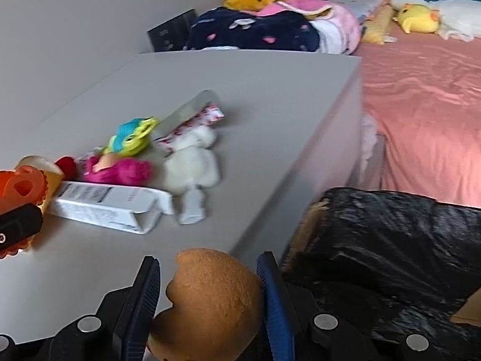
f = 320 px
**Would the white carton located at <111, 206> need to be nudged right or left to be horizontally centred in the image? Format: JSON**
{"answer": "right"}

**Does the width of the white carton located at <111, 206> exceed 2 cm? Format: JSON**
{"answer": true}

